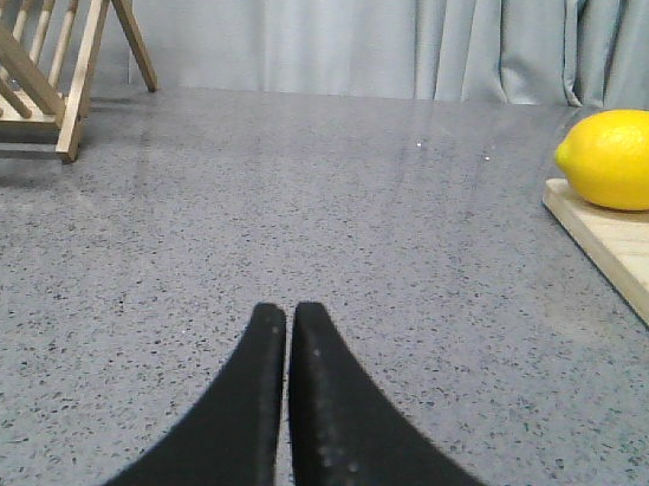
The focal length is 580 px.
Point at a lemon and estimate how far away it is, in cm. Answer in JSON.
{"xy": [611, 155], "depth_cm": 35.2}
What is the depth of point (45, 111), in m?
0.46
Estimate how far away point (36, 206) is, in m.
0.40
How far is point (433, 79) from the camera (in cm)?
75.3
